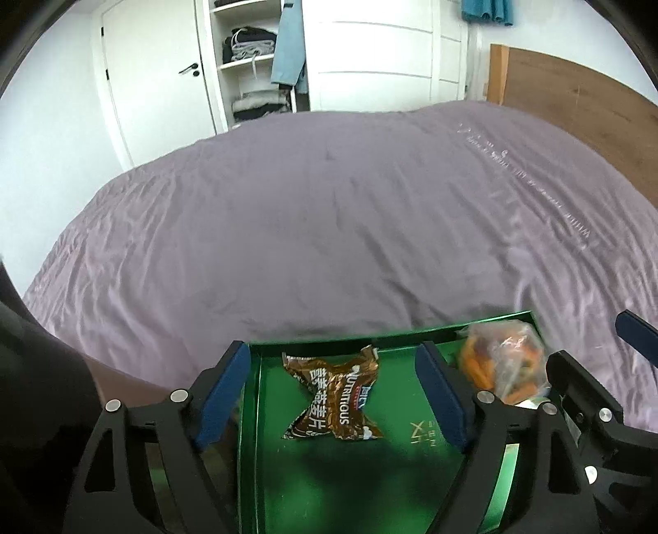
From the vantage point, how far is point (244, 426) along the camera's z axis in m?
0.17

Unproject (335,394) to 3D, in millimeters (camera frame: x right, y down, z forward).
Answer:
(3, 88, 175)

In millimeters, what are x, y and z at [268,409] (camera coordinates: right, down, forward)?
(-58, 122, 206)

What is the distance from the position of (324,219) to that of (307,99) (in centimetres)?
112.0

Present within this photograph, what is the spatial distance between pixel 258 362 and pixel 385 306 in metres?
0.14

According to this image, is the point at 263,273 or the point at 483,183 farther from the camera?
the point at 483,183

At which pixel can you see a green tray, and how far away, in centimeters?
[391, 485], 15.4 centimeters

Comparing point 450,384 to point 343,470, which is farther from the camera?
point 343,470

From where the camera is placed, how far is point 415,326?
238 millimetres

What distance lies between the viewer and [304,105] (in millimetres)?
1107

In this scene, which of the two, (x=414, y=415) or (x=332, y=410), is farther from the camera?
(x=414, y=415)

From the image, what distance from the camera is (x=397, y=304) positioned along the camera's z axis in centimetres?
25.5

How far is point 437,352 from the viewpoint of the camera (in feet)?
0.33

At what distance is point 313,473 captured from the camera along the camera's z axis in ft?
0.55

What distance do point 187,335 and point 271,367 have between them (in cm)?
10.5

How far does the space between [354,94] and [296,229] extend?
1.12 metres

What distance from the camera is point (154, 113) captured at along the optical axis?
1233 millimetres

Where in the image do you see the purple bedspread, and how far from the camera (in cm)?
(329, 230), 33.2 cm

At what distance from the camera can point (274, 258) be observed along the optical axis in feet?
1.00
